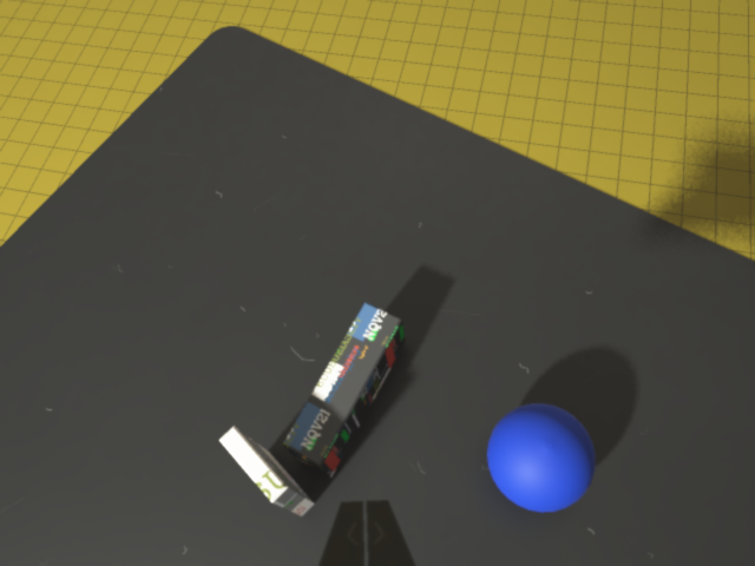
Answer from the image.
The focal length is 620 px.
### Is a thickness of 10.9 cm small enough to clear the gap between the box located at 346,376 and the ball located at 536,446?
No.

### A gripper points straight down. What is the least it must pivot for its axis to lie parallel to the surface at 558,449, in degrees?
Roughly 80°.

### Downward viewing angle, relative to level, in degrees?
Roughly 64°.

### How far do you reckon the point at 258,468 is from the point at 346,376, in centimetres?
Roughly 5.4 cm.

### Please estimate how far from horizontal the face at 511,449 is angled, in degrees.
Roughly 40°.

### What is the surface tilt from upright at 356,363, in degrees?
Roughly 90°.

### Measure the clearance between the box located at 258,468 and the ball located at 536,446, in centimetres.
Roughly 7.4 cm.

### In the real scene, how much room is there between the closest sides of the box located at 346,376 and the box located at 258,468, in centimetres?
Roughly 0.7 cm.

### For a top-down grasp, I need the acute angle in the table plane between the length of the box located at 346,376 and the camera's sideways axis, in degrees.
Roughly 62°.

